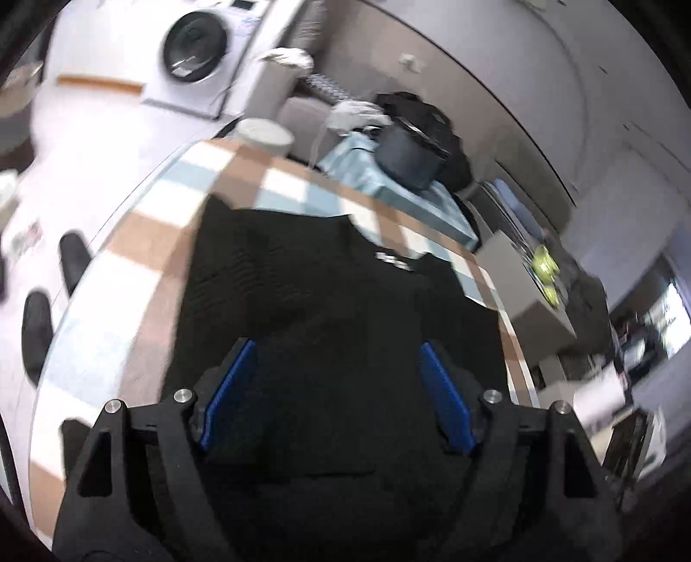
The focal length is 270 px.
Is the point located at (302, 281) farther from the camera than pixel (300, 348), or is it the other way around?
The point located at (302, 281)
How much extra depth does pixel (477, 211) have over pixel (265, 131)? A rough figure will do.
Around 803 mm
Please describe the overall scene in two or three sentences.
The image is a wide-angle view of an indoor room, with a black garment laid on a table covered in a white, brown and pale blue checked pattern. Two black gripper fingers with blue pads extend into the foreground. Behind the table are a white washing machine, a smaller surface with a light blue cover holding a dark pot-like container, and various furniture and household items.
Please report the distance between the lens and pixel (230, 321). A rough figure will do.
Around 239 mm
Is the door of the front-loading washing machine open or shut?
It is shut.
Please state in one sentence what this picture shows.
A two-fingered gripper with blue pads is positioned over a dark garment spread on a table with a checked cover, in a furnished room.
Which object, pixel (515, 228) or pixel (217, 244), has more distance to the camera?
Pixel (515, 228)
